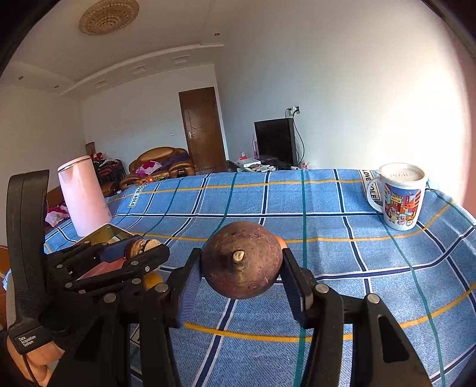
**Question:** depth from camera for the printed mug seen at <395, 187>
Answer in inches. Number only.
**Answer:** 8.0

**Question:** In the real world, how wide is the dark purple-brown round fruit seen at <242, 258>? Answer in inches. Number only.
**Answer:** 1.8

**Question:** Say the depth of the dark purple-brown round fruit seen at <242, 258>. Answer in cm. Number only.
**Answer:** 8.8

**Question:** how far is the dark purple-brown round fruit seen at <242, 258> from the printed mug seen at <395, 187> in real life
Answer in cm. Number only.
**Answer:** 26.9

